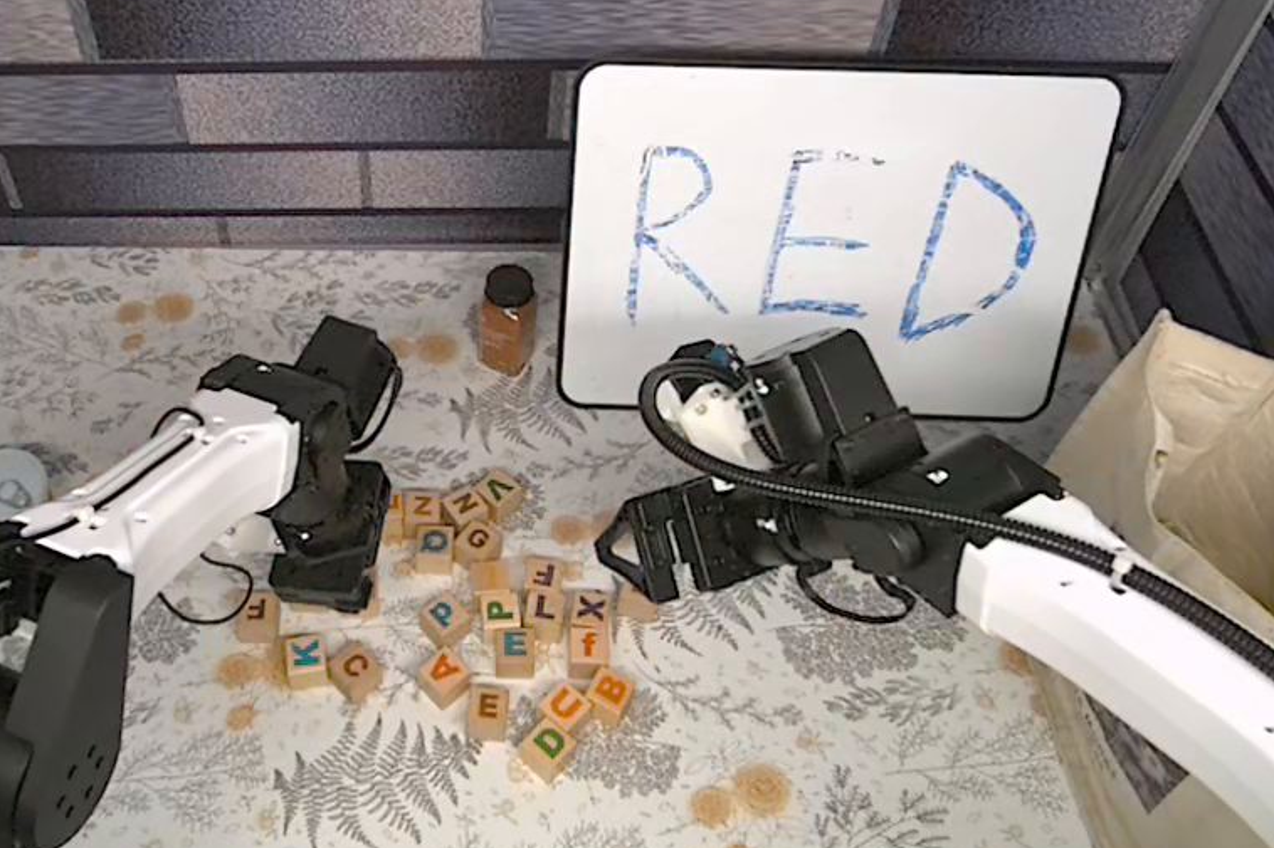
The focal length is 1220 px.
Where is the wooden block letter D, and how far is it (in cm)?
(545, 749), 88.2 cm
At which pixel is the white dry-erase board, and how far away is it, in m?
(953, 217), 0.966 m
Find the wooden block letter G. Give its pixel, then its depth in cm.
(355, 669), 92.1 cm
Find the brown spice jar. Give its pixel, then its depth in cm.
(510, 316), 107.9 cm
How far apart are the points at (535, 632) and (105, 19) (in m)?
0.64
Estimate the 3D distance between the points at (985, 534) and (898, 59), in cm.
68.2
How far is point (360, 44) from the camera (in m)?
1.09
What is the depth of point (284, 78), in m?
1.12
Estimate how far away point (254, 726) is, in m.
0.93
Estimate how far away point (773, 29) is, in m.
1.09
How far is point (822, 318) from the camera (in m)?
1.00
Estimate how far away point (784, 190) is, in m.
0.96
